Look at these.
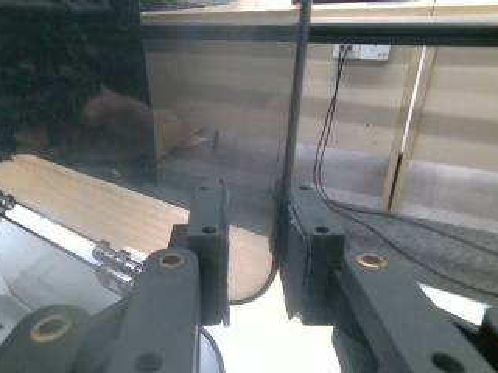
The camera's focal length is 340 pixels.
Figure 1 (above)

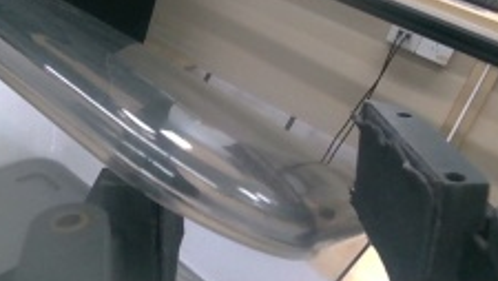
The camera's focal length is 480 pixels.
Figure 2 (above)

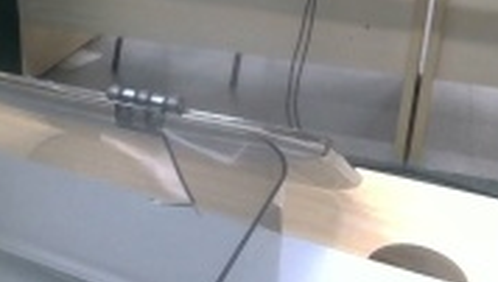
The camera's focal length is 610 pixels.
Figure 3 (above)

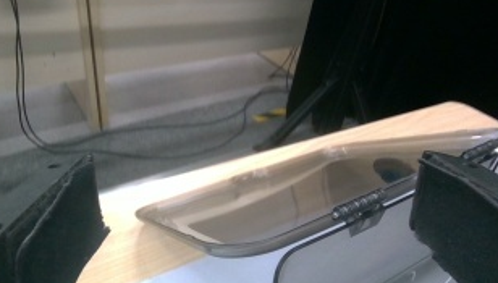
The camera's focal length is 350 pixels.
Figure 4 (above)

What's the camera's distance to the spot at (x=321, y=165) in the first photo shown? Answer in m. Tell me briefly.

It's 1.577 m away.

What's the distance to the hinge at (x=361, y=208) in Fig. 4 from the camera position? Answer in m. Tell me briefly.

Close to 0.160 m.

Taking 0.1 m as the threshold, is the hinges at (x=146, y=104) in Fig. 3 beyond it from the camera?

Yes.

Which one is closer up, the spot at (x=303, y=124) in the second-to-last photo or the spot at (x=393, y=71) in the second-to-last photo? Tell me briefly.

It looks like the spot at (x=393, y=71) in the second-to-last photo is nearer.

